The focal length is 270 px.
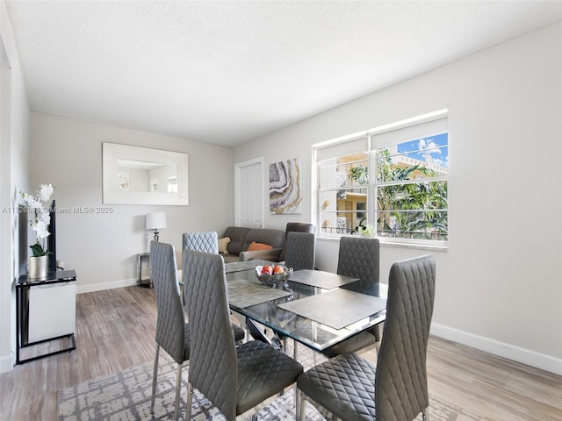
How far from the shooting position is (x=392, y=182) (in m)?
3.19

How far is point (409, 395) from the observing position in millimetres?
1017

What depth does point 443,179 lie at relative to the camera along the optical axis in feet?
9.00

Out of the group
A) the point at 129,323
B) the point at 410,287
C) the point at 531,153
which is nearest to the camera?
the point at 410,287

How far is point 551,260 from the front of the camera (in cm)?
206

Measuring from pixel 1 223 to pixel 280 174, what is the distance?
11.0 feet

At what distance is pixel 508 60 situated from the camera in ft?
7.38

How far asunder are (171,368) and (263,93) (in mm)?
2929

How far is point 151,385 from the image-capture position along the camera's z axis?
6.31 ft

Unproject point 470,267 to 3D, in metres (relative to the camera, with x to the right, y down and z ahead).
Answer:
(1.72, 0.52, 2.48)

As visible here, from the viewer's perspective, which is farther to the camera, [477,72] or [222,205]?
[222,205]

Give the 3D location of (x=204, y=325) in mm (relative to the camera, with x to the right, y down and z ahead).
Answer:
(-333, 500, 1181)

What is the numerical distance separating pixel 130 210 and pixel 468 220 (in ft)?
15.5

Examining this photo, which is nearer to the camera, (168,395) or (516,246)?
(168,395)

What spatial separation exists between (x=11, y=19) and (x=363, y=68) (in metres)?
2.87

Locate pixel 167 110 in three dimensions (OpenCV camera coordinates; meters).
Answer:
(-1.57, -1.38, 3.77)

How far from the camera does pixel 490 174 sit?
2.36m

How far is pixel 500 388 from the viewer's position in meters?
1.87

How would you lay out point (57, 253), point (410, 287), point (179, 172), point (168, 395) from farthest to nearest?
point (179, 172) → point (57, 253) → point (168, 395) → point (410, 287)

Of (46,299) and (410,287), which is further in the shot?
(46,299)

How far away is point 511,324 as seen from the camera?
223 centimetres

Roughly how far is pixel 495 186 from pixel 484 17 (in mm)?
1294

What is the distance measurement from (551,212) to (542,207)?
67mm
